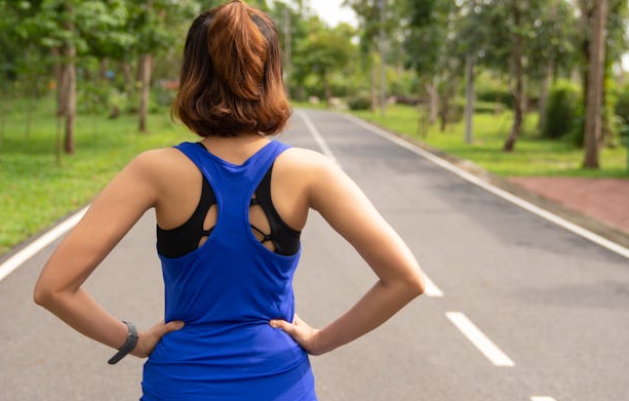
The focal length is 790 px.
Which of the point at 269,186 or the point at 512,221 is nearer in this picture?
the point at 269,186

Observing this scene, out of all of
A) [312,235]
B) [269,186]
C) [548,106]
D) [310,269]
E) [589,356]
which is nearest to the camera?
[269,186]

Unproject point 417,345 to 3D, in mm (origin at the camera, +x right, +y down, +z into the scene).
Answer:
(748, 1057, 5824)

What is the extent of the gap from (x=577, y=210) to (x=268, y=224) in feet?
39.5

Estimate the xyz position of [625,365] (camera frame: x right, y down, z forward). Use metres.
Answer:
(2.12, 1.13, 5.52)

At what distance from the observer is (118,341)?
199cm

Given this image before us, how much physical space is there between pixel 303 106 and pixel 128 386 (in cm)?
6578

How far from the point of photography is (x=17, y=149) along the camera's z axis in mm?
23175

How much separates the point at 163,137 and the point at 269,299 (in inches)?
1045

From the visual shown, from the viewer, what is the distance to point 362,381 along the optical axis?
5.03 meters

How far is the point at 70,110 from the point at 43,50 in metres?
2.11

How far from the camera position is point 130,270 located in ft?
26.3

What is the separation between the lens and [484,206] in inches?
517

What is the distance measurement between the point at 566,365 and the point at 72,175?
12.6 meters

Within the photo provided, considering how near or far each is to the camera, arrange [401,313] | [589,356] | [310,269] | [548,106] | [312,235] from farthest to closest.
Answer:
[548,106], [312,235], [310,269], [401,313], [589,356]

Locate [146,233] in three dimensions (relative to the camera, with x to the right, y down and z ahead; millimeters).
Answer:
(-2207, 431, 10303)

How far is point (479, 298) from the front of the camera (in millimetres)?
7225

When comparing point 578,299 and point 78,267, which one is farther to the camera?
point 578,299

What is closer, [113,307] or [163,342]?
[163,342]

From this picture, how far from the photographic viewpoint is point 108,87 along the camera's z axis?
21673 mm

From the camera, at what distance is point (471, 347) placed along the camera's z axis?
580 centimetres

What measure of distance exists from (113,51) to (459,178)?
1022 centimetres

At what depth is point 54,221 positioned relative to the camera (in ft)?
35.3
